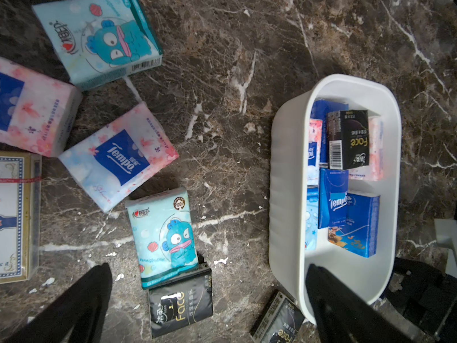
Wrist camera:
Q1. Viewed from the camera, which direction does the teal cartoon pack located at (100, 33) move if it trades places with the marble: right or left?
A1. right

Q2. A rangefinder aimed at the marble accidentally measured the teal cartoon pack instead. Is the resulting reading for the marble too high or too low?
A2. too low

Q3. If this image were rotated 180 degrees, which side of the teal cartoon pack would the gripper be on, right or left?
A3. left

Q4. If I tell the robot to shift its gripper leftward in the camera frame, will that help it reach the marble?
A4. no

